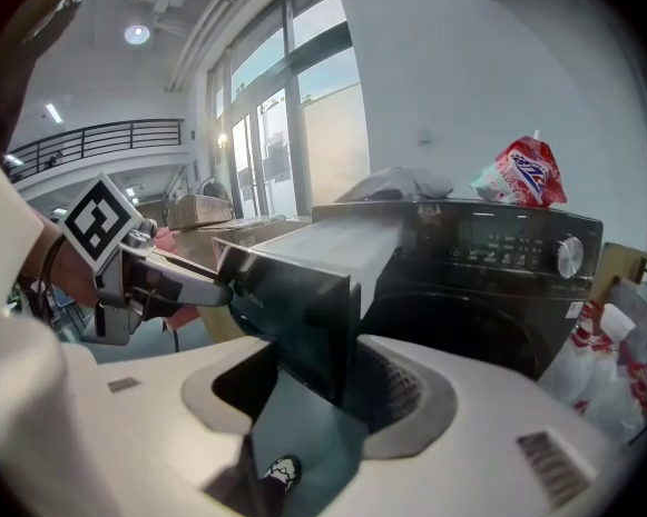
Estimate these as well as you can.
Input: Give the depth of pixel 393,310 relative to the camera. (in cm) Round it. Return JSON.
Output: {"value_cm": 27}
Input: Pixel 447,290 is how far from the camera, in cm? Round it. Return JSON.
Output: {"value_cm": 23}
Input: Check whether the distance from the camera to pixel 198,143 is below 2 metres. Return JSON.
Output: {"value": false}
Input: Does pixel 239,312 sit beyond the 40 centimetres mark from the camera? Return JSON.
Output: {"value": false}
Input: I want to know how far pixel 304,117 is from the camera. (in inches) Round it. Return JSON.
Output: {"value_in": 60}
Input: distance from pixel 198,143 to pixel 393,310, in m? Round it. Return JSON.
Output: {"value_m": 4.32}
